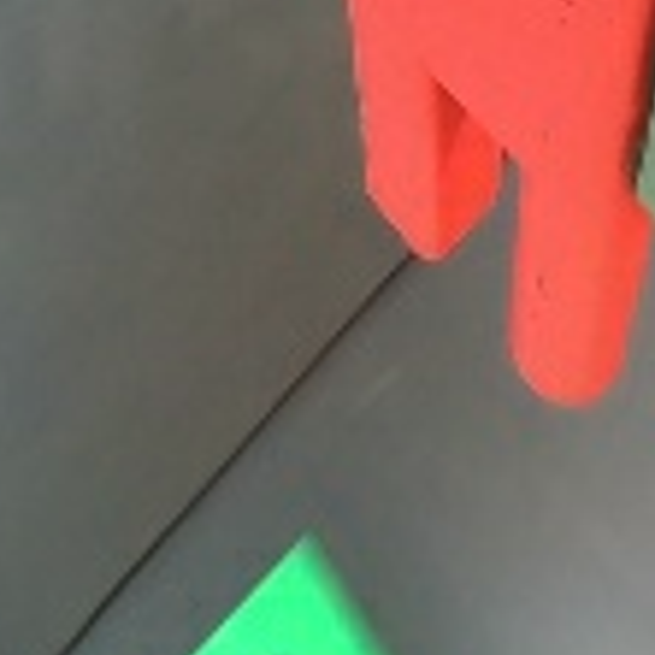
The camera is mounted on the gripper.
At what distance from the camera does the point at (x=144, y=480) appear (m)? about 0.417 m
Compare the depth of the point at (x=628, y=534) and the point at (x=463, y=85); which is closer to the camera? the point at (x=463, y=85)
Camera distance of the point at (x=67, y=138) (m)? about 0.389 m
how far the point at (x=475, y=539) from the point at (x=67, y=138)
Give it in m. about 0.213 m
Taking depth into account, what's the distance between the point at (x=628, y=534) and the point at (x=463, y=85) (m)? about 0.287 m
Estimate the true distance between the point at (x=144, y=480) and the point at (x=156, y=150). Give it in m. about 0.106 m
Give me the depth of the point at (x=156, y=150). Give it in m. about 0.404 m
